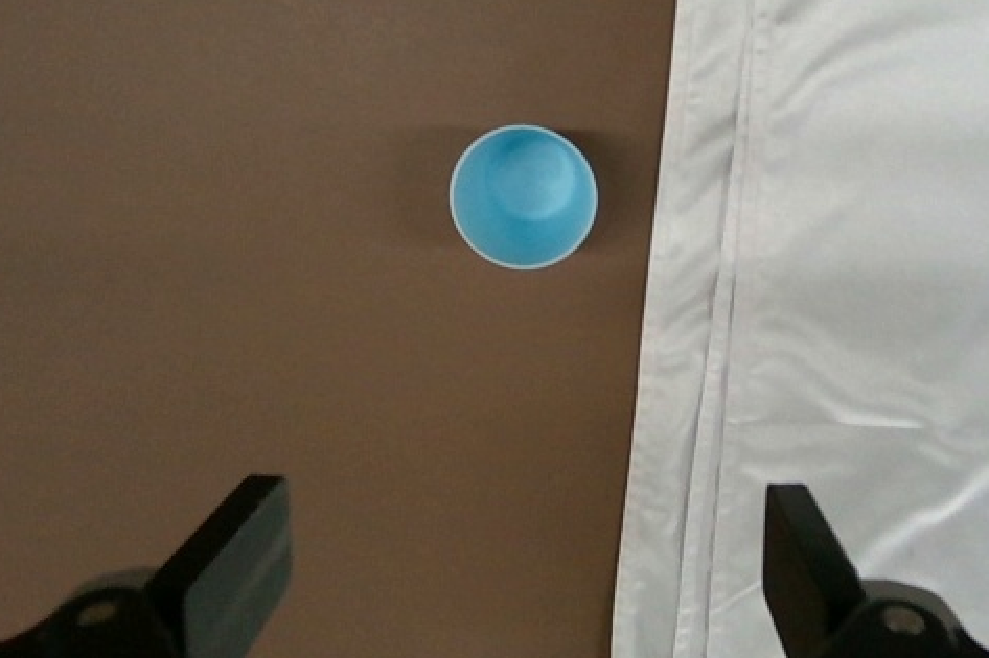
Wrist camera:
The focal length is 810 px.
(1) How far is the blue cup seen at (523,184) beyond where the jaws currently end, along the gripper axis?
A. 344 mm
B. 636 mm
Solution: A
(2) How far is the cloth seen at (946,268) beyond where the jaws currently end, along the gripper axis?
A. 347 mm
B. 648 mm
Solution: A
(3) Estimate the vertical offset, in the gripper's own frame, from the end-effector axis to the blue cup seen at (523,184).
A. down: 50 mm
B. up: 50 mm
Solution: B
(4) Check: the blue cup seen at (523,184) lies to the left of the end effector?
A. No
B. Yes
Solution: B
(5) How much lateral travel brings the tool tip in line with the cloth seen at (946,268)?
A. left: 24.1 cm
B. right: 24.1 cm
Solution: B
